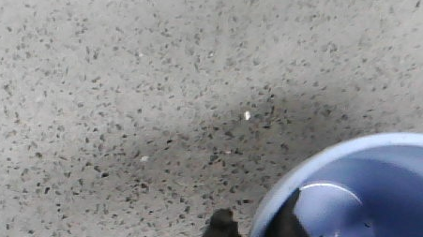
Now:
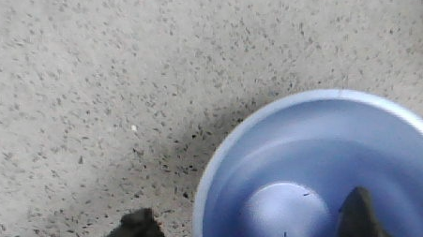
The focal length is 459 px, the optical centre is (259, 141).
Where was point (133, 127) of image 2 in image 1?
out of view
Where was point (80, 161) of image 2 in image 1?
[415, 6]
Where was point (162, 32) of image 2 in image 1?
out of view
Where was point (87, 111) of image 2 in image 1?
out of view
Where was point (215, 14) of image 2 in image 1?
out of view
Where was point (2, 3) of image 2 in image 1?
out of view
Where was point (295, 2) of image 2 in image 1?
out of view
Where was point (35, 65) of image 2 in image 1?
out of view
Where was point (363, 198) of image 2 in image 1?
on the gripper
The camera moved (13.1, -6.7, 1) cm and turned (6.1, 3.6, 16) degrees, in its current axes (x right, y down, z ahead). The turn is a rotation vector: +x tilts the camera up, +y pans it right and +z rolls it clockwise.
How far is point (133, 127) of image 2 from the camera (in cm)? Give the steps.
Match in image 1: out of view, so can't triangulate
Depth ≈ 23.0 cm
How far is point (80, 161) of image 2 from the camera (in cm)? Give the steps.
Match in image 1: (415, 6)
Lens distortion: small
Corrected for the turn = (415, 6) rotated by (-6.1, -3.6, -16) degrees = (345, 27)
Parallax in x = 345 − 80 = 265 px
Pixels from centre = 345 − 259 = 86 px
Depth = (focal length × move right − pixels from centre × move ahead) ÷ parallax = (459 × 13.1 − 86 × 1) ÷ 265 = (6012.9 − 86) ÷ 265 = 5926.9 ÷ 265 = 22.4 cm
